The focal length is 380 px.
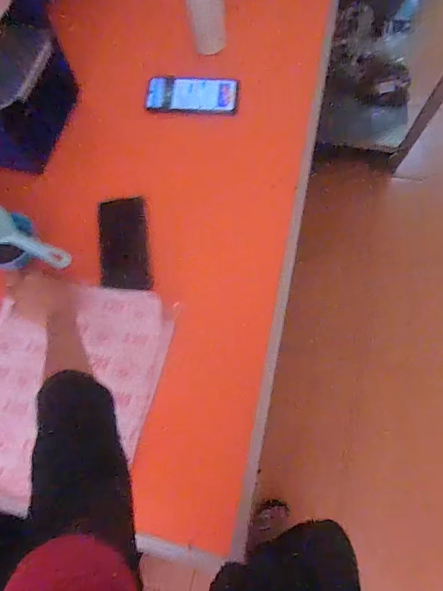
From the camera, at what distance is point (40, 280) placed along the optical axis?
55.0 centimetres

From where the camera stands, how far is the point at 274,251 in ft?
1.996

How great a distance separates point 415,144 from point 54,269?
4.267 ft

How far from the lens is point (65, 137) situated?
0.657 metres

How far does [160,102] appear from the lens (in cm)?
69.5

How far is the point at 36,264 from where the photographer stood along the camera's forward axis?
552mm

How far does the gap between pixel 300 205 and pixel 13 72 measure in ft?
1.517

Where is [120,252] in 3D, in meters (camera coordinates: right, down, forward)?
(-0.158, -0.067, 0.588)

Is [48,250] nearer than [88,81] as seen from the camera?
Yes

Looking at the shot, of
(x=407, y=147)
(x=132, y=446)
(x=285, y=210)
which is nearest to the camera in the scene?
(x=132, y=446)

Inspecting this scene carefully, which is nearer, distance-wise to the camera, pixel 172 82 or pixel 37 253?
pixel 37 253

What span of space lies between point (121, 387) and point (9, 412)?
0.156 meters

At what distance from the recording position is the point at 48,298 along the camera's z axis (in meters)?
0.549

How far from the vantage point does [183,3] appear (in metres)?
0.730

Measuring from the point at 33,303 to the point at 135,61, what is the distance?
0.520 meters

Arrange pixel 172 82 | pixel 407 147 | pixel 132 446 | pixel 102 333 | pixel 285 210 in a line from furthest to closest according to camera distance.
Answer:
pixel 407 147, pixel 172 82, pixel 285 210, pixel 102 333, pixel 132 446

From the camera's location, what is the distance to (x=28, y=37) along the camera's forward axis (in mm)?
549

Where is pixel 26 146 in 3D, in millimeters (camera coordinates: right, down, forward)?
(-307, -234, 595)

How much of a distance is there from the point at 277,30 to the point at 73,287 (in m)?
0.615

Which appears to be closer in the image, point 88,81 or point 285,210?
point 285,210

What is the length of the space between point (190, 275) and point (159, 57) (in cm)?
46.9

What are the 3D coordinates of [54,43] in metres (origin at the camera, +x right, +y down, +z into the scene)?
(-0.268, -0.405, 0.607)

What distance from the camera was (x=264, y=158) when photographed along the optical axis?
25.51 inches
